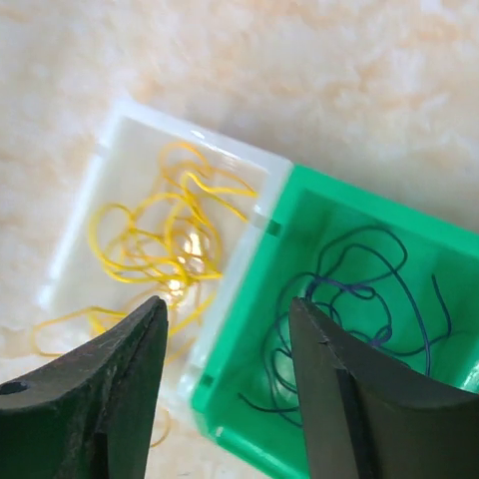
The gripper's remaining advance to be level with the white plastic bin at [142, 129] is 0.141 meters.
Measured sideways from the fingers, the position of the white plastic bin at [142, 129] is 0.055 meters left.
